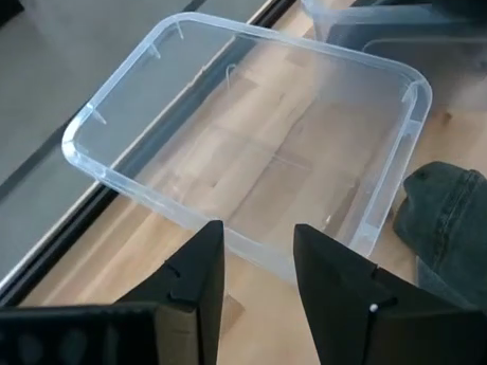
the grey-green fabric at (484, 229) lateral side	right
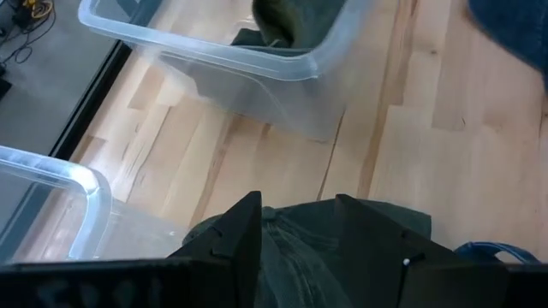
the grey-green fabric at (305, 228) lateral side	right
